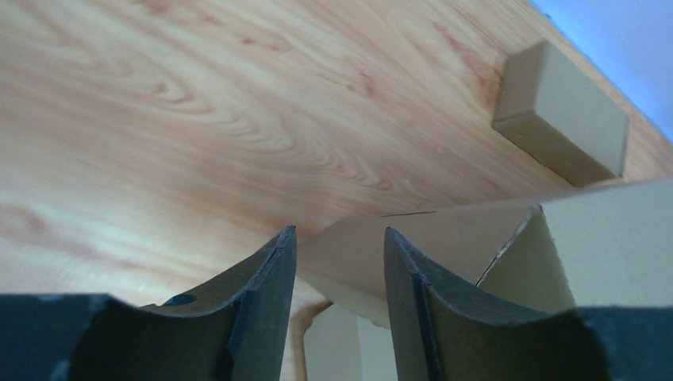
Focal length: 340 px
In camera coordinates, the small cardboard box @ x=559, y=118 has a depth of 370 millimetres.
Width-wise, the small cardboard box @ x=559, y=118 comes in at 109 millimetres.
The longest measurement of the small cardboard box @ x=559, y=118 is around 192 millimetres.
